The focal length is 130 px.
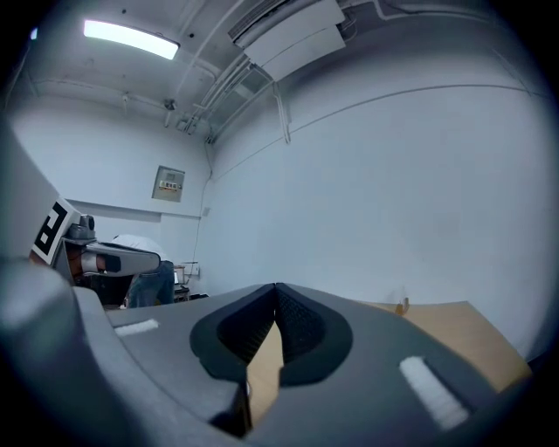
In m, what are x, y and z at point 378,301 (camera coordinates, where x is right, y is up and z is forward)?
(0.544, -0.444, 0.552)

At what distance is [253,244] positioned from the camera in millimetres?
1202

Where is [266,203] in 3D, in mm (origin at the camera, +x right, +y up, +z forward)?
(-105, 145, 1146)

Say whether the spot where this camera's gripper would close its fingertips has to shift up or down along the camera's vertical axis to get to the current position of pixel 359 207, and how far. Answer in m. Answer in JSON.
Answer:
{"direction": "up", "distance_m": 0.128}

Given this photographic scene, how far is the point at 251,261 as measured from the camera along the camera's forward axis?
120.1 cm

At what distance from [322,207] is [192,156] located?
85.22 inches

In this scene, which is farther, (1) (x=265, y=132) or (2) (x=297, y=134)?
(1) (x=265, y=132)

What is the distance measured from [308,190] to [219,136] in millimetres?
1976

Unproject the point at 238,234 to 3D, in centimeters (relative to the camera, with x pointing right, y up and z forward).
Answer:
(-42.0, -14.8, 135.5)

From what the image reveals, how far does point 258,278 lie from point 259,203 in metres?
0.68

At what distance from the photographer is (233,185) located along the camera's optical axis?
1528 millimetres

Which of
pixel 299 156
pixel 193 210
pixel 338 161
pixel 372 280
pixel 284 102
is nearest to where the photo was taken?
pixel 372 280

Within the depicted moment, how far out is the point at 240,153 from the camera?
1511 mm

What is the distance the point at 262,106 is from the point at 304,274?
1924mm

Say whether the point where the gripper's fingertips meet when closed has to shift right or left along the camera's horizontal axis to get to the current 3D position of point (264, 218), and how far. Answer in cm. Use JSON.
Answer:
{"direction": "left", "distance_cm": 12.1}

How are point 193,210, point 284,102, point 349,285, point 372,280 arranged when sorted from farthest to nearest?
point 193,210
point 284,102
point 349,285
point 372,280

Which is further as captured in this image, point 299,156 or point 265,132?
point 265,132

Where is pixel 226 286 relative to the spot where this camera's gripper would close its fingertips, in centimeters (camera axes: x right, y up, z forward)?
(-62.0, -74.7, 132.8)

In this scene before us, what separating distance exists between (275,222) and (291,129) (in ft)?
2.76

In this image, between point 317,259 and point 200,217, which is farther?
point 200,217

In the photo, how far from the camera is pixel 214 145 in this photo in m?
2.05

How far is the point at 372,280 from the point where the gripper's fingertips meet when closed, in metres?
0.77

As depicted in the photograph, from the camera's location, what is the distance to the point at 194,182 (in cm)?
184.7

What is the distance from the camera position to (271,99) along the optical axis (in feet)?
4.16

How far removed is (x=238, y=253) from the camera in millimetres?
1328

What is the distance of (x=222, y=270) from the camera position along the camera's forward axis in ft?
4.97

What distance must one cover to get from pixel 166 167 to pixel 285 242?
6.662ft
